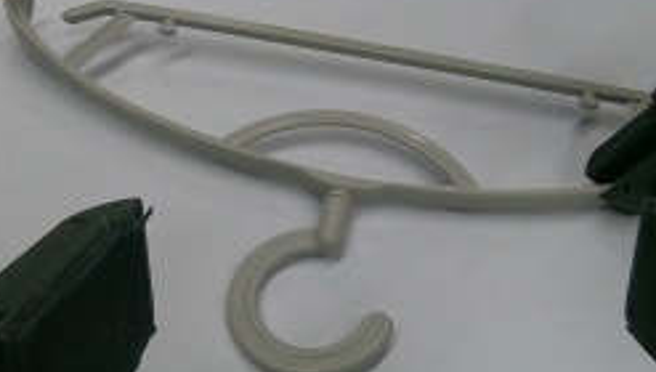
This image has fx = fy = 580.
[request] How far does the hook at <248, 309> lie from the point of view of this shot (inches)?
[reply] About 8.5 inches.
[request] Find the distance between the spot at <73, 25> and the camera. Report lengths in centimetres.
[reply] About 34.4 centimetres.
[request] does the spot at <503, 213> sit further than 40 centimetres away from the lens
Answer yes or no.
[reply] No.
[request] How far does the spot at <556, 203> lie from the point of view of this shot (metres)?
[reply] About 0.259 metres.
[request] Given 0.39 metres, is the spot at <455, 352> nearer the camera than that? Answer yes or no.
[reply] Yes.
